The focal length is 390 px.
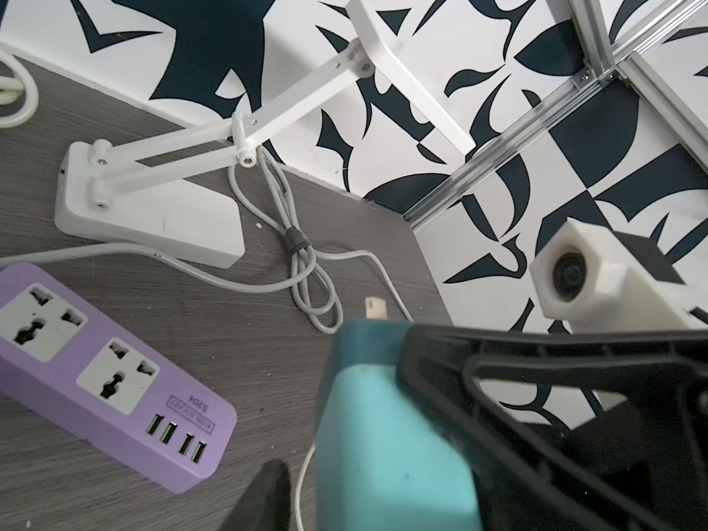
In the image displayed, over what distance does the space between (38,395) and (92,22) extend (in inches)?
12.61

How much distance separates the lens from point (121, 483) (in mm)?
242

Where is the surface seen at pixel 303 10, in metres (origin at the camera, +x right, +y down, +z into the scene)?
(-0.054, -0.261, 0.429)

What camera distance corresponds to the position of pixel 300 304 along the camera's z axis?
43.0cm

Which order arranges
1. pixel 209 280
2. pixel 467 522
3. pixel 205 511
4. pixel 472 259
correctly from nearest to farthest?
pixel 467 522 < pixel 205 511 < pixel 209 280 < pixel 472 259

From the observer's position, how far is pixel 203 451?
253mm

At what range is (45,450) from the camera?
225 millimetres

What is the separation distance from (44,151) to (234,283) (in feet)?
0.56

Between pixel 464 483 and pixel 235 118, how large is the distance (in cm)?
29.7

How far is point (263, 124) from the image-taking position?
0.29m

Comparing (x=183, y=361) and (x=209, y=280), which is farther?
(x=209, y=280)

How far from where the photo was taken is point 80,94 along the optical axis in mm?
359

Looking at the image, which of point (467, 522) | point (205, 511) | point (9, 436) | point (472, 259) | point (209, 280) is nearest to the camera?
point (467, 522)

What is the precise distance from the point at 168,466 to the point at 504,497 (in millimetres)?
233

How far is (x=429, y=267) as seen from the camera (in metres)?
0.81

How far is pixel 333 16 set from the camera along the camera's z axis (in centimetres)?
44.5

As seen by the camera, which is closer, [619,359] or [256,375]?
[619,359]

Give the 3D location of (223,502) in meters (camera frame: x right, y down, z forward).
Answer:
(-0.090, 0.154, 0.279)

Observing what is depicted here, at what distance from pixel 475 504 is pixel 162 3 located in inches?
17.99

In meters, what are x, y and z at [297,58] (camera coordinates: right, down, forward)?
(-0.066, -0.233, 0.472)

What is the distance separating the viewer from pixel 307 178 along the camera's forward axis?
0.64 m

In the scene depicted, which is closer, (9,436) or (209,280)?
(9,436)

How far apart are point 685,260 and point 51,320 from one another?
2.398ft
